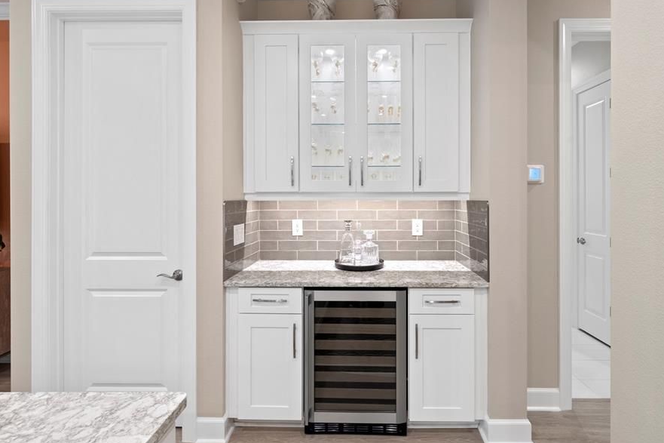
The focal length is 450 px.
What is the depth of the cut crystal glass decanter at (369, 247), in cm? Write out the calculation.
Edges: (368, 229), (370, 265)
Real size ≈ 24.2 cm
Size in pixels = √((370 − 368)² + (265 − 229)²) = 36 px
Depth = focal length × real size ÷ size in pixels = 450 × 24.2 ÷ 36 = 302.5 cm
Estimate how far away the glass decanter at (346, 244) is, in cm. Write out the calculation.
Edges: (347, 220), (345, 263)
Real size ≈ 31.1 cm
Size in pixels = √((347 − 345)² + (263 − 220)²) = 43 px
Depth = focal length × real size ÷ size in pixels = 450 × 31.1 ÷ 43 = 325.5 cm
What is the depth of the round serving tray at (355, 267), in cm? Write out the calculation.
Edges: (335, 266), (383, 265)
Real size ≈ 31.5 cm
Size in pixels = √((383 − 335)² + (266 − 265)²) = 48 px
Depth = focal length × real size ÷ size in pixels = 450 × 31.5 ÷ 48 = 295.3 cm
